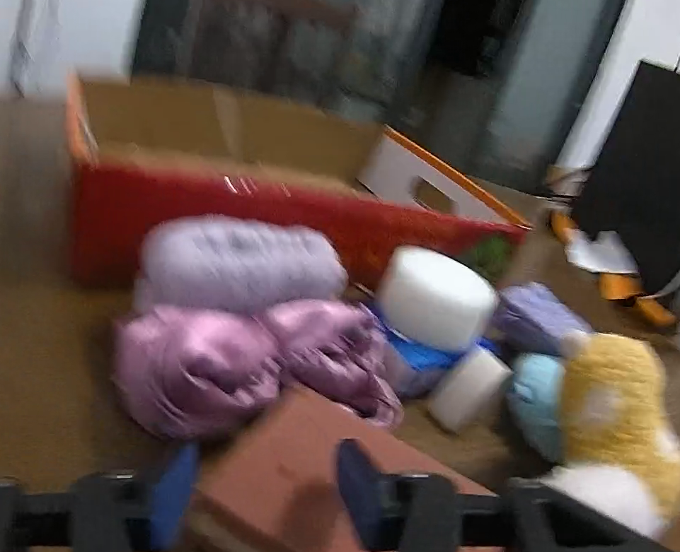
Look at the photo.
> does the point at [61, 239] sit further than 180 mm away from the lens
Yes.
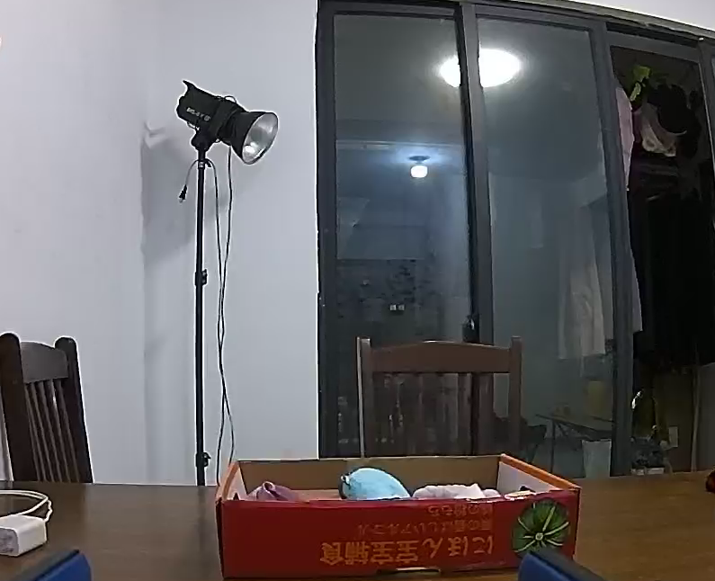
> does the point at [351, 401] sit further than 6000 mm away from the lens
No.
